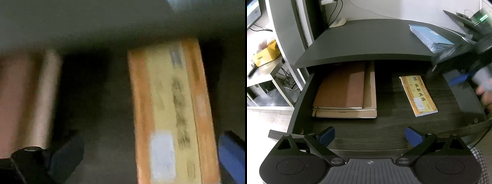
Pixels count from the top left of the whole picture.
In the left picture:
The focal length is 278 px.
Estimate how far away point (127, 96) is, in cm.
30.9
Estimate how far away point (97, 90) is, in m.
0.33
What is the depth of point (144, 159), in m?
0.26
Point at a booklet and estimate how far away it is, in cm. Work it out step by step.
Location: (173, 120)
Edge pixels: (134, 124), (211, 116)
Apparent size = sqrt((211 - 134)**2 + (124 - 116)**2) = 77 px
True size ~ 8.0 cm
Distance = focal length * true size / apparent size = 278 * 8.0 / 77 = 28.9 cm
